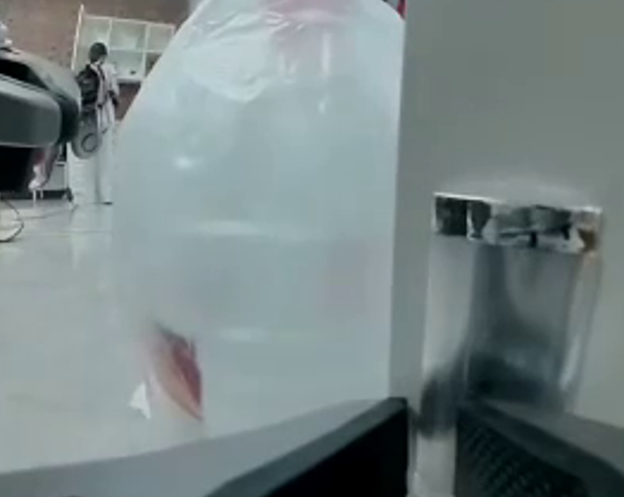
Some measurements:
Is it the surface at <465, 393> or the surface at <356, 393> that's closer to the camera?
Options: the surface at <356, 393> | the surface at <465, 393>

the surface at <465, 393>

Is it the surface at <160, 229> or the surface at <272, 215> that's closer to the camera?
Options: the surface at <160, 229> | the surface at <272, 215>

the surface at <272, 215>

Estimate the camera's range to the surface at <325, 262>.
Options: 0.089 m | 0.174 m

0.174 m

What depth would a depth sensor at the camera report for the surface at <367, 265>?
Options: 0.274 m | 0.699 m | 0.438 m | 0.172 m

0.172 m

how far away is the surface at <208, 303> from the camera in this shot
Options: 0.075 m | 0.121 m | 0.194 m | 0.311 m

0.194 m

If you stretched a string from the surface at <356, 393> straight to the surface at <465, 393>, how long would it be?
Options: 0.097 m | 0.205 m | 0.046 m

0.097 m

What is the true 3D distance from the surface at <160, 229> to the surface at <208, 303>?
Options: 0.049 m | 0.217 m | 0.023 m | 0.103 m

0.049 m

